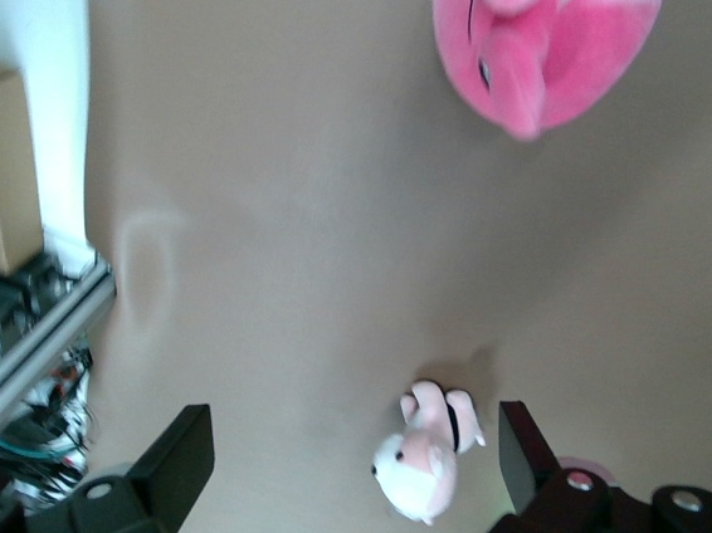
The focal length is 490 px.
Euclidean distance to the pink toy from fingertips: 0.238 m.
